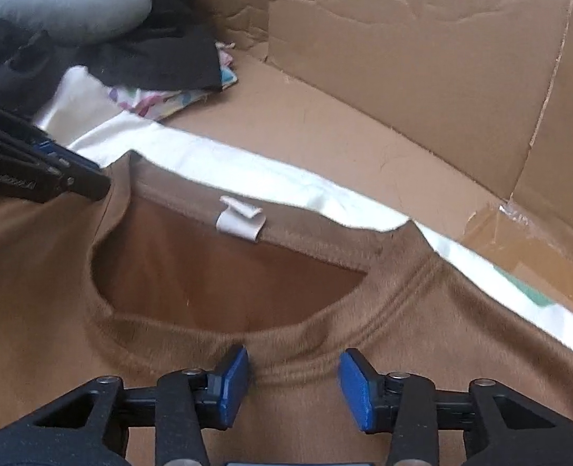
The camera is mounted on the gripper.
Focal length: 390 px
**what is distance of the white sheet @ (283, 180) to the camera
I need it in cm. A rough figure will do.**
23 centimetres.

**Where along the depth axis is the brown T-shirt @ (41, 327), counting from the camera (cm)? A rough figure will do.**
16 centimetres.

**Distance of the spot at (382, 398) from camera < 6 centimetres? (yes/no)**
No.

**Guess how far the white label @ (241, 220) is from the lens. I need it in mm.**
202 millimetres.

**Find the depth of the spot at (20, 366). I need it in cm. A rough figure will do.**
15 centimetres.

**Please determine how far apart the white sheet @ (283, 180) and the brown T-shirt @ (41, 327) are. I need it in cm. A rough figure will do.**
16 centimetres.

